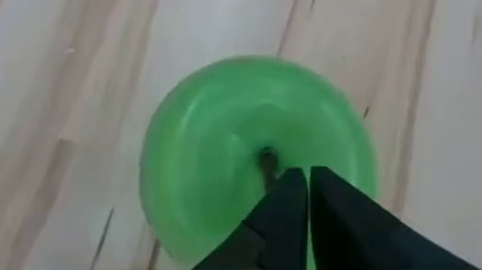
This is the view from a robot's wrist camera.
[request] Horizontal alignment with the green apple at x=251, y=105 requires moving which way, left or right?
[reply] Relative to the gripper, the green apple at x=251, y=105 is on the left.
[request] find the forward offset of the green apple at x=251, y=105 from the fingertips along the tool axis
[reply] Depth-wise, along the approach, the green apple at x=251, y=105 lies in front of the fingers by 2.0cm.
